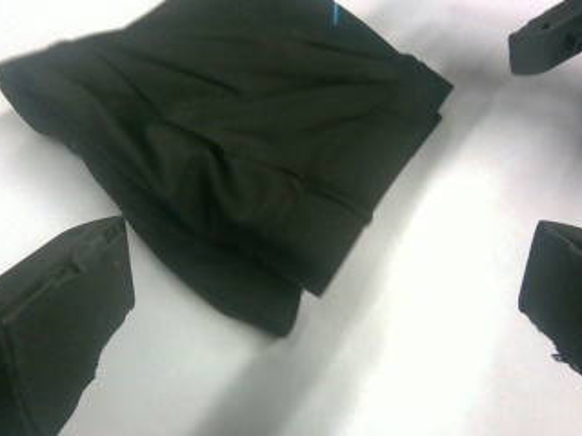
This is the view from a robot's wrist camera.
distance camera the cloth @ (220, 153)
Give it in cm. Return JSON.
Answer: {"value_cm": 16}
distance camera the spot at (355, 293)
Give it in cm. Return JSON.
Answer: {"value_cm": 18}
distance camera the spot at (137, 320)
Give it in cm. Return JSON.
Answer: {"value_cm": 15}
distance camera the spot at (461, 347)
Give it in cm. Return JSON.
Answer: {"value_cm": 18}
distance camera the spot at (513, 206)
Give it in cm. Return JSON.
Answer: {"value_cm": 23}
